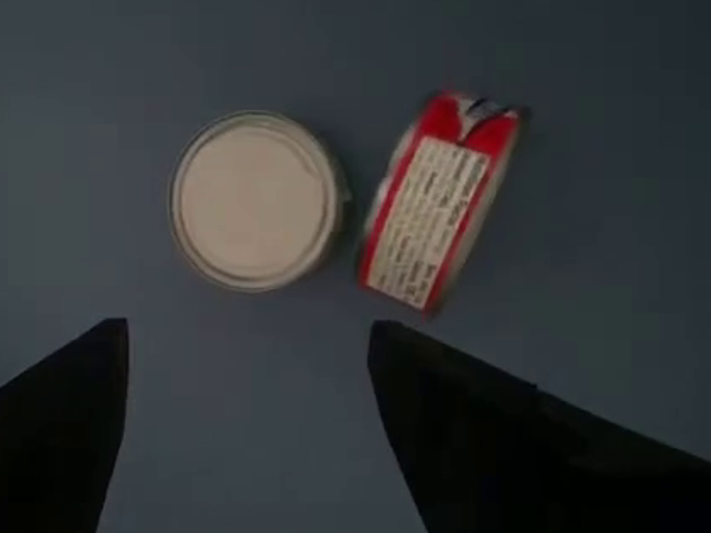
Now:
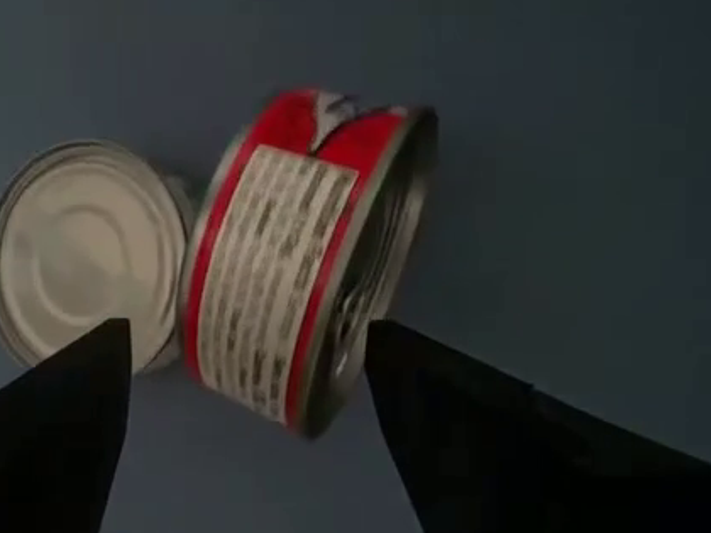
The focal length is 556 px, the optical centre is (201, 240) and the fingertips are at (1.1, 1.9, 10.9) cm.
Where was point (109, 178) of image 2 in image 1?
[274, 138]
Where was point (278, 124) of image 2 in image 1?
[436, 121]
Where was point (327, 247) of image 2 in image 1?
[470, 202]
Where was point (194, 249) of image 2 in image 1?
[380, 198]
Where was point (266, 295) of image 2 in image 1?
[428, 227]
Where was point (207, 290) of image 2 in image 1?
[388, 223]
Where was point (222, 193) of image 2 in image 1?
[401, 166]
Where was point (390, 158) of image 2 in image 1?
[509, 148]
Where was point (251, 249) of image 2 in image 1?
[420, 201]
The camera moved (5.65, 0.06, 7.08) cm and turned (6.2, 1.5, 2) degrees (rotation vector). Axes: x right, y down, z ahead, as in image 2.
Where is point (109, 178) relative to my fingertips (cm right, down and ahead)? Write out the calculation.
Match in image 1: (274, 138)
Lens distortion: small
With the camera's turn undone = (274, 138) rotated by (-6.2, -1.5, -2) degrees = (256, 197)
Shift in x = 256 - 109 = 147 px
Pixels from centre = 256 - 201 = 55 px
Depth = (focal length * move right - pixels from centre * move ahead) / shift = (556 * 5.65 - 55 * 7.08) / 147 = (3141.4 - 389.4) / 147 = 2752 / 147 = 18.7 cm
Right of the camera = (x - centre x) * depth / focal length = (109 - 201) * 18.7 / 556 = -3.1 cm
Down from the camera = (y - centre y) * depth / focal length = (178 - 240) * 18.7 / 556 = -2.1 cm
Offset = (right, down, depth) - fingertips = (-3.1, -2.1, 18.7) - (1.1, 1.9, 10.9) = (-4.2, -4.0, 7.8) cm
Between the fingers? no
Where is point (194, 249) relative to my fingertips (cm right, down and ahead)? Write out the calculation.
Match in image 1: (380, 198)
Lens distortion: small
With the camera's turn undone = (380, 198) rotated by (-6.2, -1.5, -2) degrees = (363, 252)
Shift in x = 363 - 194 = 169 px
Pixels from centre = 363 - 201 = 162 px
Depth = (focal length * move right - pixels from centre * move ahead) / shift = (556 * 5.65 - 162 * 7.08) / 169 = (3141.4 - 1146.96) / 169 = 1994.44 / 169 = 11.8 cm
Right of the camera = (x - centre x) * depth / focal length = (194 - 201) * 11.8 / 556 = -0.1 cm
Down from the camera = (y - centre y) * depth / focal length = (249 - 240) * 11.8 / 556 = 0.2 cm
Offset = (right, down, depth) - fingertips = (-0.1, 0.2, 11.8) - (1.1, 1.9, 10.9) = (-1.2, -1.7, 0.9) cm
Between the fingers? maybe
